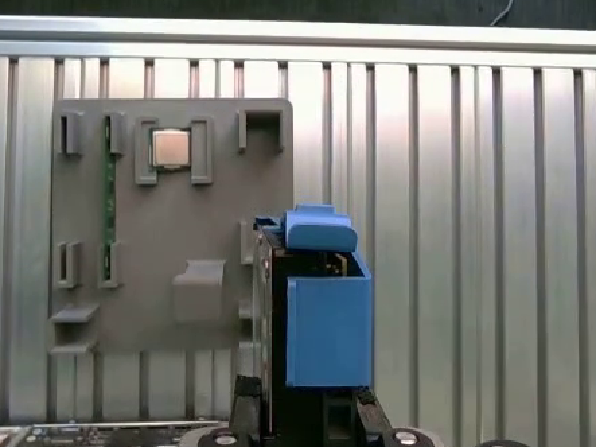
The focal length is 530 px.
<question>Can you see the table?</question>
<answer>Yes</answer>
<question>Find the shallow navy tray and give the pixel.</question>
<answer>I don't see the shallow navy tray anywhere in the frame.</answer>
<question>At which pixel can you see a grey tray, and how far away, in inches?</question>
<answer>166,248, 18.0 inches</answer>
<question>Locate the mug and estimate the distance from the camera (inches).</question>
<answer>This photo doesn't show any mug.</answer>
